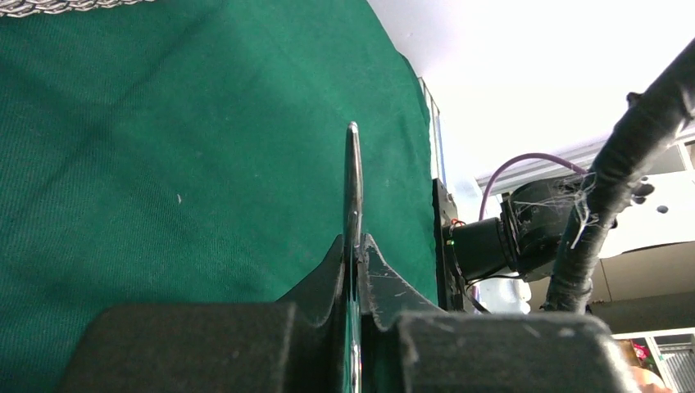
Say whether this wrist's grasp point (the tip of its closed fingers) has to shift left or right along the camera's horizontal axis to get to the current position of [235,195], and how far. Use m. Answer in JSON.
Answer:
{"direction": "left", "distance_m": 0.053}

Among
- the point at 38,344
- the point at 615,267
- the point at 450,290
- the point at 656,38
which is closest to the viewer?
the point at 38,344

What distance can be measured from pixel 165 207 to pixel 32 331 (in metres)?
0.052

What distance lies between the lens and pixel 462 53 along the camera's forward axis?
55.2 cm

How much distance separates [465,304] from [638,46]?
477mm

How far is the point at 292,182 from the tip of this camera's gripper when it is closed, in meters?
0.067

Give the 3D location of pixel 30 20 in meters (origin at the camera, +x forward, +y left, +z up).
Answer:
(0.108, 0.100, 0.054)

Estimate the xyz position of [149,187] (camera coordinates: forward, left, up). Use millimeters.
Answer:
(126, 73, 3)

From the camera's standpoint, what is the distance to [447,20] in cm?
51.4

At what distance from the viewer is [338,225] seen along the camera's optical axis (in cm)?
22.8

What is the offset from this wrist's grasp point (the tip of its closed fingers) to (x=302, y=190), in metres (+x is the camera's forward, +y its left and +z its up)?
(0.057, 0.029, 0.023)

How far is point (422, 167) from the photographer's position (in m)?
0.425

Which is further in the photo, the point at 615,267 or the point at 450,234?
the point at 615,267

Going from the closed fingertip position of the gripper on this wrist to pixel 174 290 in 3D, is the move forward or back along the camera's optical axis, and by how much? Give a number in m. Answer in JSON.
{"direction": "back", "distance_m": 0.026}

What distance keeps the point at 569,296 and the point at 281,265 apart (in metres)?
0.282

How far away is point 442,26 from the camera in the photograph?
1.707 ft

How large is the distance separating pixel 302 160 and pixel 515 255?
0.244 m

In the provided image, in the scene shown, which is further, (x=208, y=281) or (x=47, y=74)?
(x=208, y=281)

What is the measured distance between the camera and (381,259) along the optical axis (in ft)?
0.369

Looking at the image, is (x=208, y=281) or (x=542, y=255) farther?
(x=542, y=255)

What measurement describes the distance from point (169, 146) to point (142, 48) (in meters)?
0.041

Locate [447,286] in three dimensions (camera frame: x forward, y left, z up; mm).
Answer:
(361, -96, -92)

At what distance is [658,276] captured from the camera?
3295mm

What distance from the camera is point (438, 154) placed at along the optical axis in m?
0.523

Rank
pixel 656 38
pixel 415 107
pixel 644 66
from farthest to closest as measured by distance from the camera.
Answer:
pixel 644 66 → pixel 656 38 → pixel 415 107

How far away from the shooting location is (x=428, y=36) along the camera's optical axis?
1.749 ft

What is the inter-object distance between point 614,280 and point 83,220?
4.313 metres
